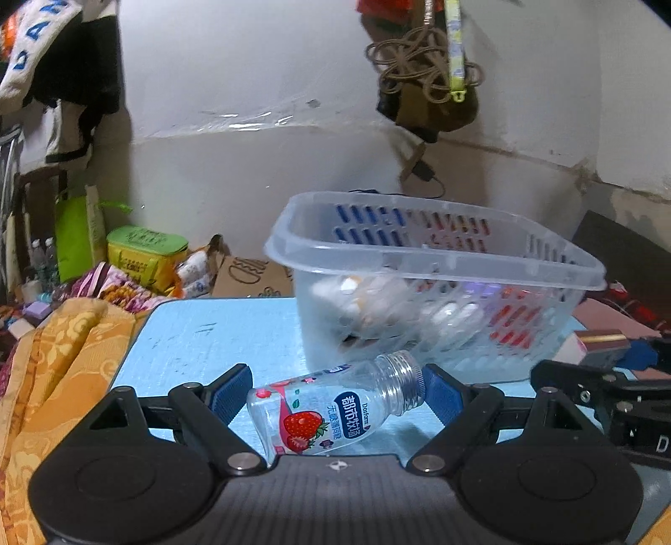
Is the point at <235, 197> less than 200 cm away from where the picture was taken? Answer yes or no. Yes
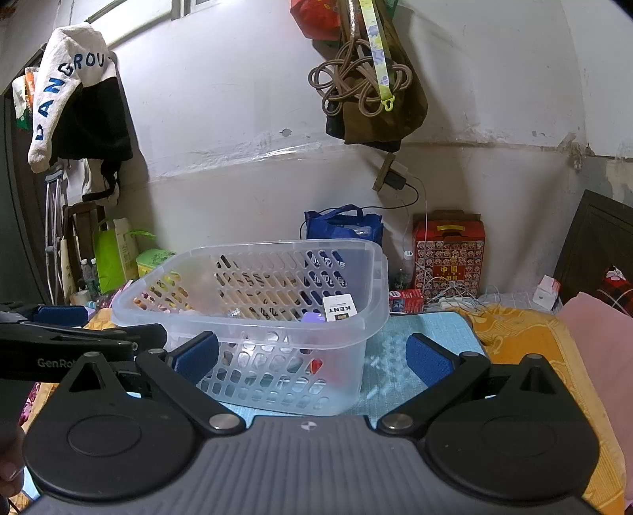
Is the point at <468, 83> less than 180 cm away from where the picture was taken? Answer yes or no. Yes
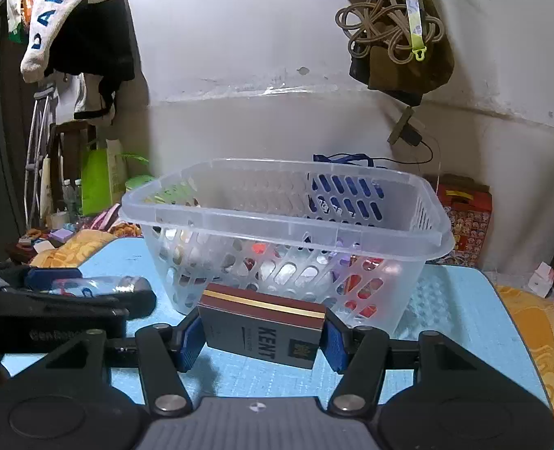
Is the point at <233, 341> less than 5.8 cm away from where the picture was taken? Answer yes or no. No
